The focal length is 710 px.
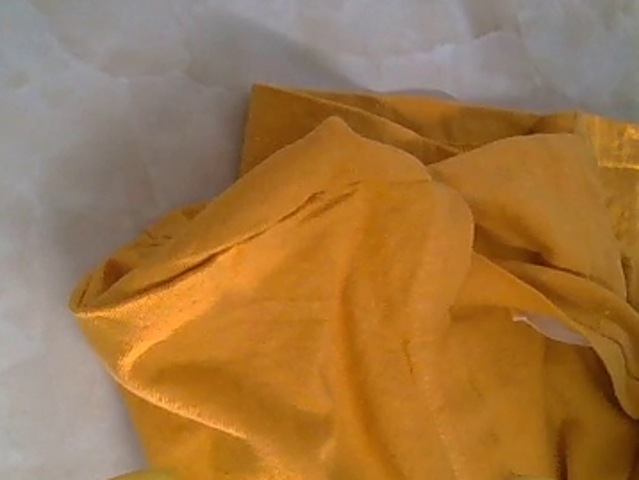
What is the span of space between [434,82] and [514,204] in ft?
0.186

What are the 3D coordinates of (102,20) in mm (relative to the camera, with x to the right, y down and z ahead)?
(-55, -56, 181)

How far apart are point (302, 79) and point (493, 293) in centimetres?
9.0

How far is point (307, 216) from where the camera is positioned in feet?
0.586

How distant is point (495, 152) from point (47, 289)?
5.72 inches

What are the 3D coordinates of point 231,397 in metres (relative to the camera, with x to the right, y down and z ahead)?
(-0.022, 0.039, 0.174)

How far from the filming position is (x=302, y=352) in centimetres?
18.4

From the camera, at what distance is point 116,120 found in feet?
0.604

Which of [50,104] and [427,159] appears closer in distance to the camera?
[50,104]

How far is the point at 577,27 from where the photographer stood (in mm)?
312

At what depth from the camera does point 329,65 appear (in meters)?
0.226

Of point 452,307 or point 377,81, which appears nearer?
point 452,307

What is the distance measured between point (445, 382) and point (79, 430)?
0.105 metres

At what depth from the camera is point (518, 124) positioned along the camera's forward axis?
0.923 feet

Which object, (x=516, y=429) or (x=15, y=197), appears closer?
(x=15, y=197)

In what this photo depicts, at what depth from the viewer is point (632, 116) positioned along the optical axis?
34.6 centimetres

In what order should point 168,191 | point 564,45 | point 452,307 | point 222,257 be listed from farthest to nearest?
point 564,45 > point 452,307 > point 168,191 > point 222,257

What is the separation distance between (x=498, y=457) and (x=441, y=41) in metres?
0.148

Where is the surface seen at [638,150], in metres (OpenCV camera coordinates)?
(0.150, -0.042, 0.326)

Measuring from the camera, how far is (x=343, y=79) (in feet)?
0.756

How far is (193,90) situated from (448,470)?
0.434 feet

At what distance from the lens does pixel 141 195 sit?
0.620 ft

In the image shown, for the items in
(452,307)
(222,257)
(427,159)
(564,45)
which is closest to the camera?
(222,257)
